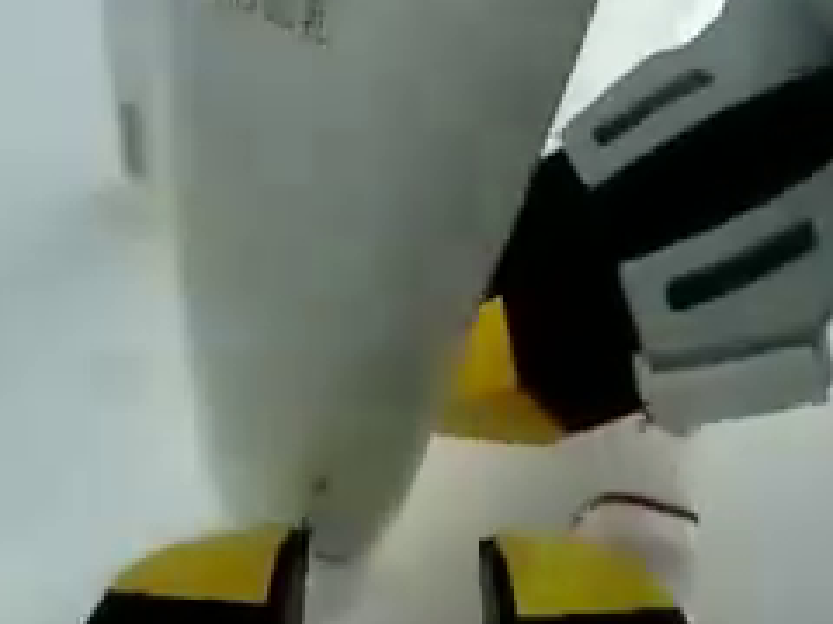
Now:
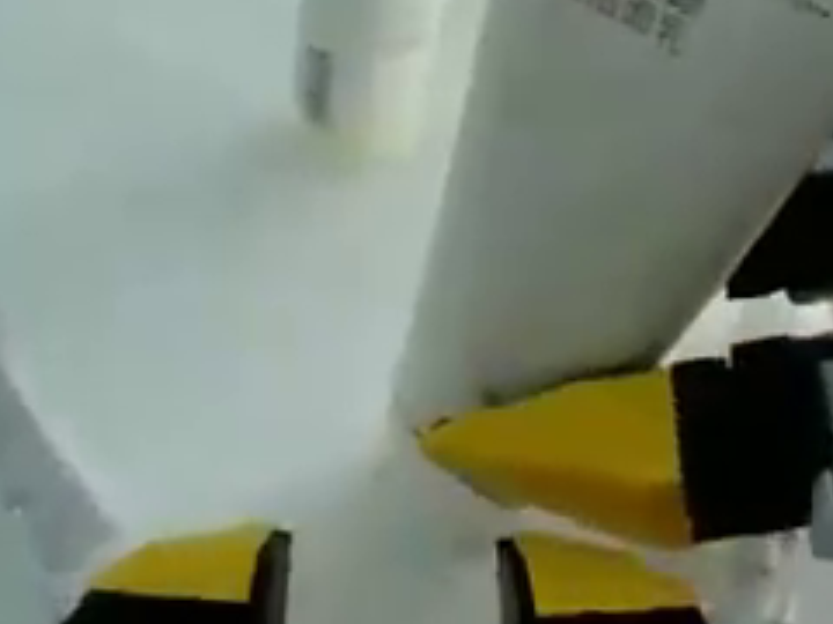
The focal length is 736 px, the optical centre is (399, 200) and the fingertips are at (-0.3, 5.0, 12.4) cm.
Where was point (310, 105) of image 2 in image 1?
[130, 163]
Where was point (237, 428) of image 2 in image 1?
[55, 505]
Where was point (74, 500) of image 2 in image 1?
out of view
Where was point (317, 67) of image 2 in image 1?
[128, 123]
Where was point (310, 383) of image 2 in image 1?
[125, 451]
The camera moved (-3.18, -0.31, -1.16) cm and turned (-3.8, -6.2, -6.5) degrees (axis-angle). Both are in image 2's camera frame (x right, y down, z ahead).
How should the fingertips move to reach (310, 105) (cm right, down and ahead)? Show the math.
In image 1: (130, 163)
Lens distortion: too large to triangulate
Estimated depth ≈ 25.6 cm
Right of the camera = (x − centre x) × depth ÷ focal length = (310 − 399) × 25.6 ÷ 736 = -3.1 cm
Down from the camera = (y − centre y) × depth ÷ focal length = (105 − 200) × 25.6 ÷ 736 = -3.3 cm
Offset = (right, down, depth) − fingertips = (-3.1, -3.3, 25.6) − (-0.3, 5.0, 12.4) = (-2.8, -8.3, 13.2) cm
Is that point where the fingertips would close? no
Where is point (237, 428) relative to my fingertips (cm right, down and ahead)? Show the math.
In image 1: (55, 505)
Lens distortion: too large to triangulate
Estimated depth ≈ 18.2 cm
Right of the camera ≈ -4.2 cm
Down from the camera ≈ 5.9 cm
Offset = (right, down, depth) − fingertips = (-4.2, 5.9, 18.2) − (-0.3, 5.0, 12.4) = (-3.9, 0.9, 5.8) cm
Is that point where the fingertips would close? no
